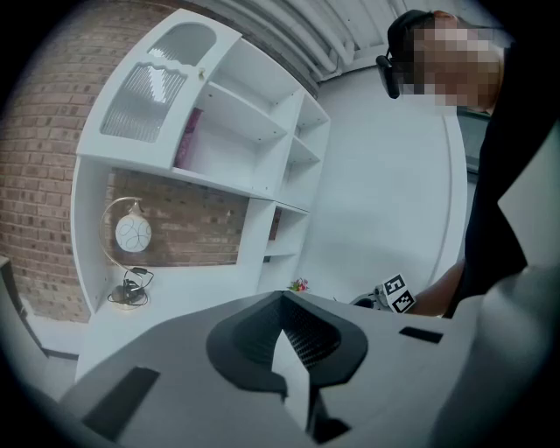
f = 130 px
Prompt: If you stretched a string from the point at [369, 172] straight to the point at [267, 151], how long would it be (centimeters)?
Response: Around 64.2 centimeters.

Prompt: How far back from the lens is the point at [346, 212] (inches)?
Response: Roughly 31.7 inches.

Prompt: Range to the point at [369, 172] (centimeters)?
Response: I'd say 71.3 centimeters.

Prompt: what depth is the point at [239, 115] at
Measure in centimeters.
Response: 45.9 centimeters from the camera.

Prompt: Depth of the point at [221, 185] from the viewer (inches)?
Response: The camera is 16.8 inches from the point at [221, 185].

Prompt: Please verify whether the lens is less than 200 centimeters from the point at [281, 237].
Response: Yes.

